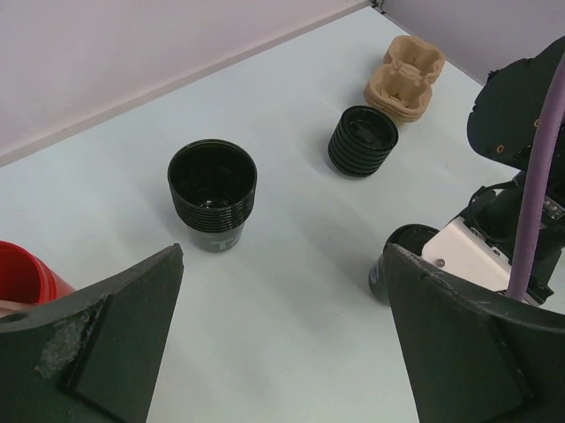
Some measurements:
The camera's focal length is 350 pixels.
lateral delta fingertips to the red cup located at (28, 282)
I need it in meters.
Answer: It comes to 0.242 m to the left.
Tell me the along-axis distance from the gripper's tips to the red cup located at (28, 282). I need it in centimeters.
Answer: 7.6 cm ahead.
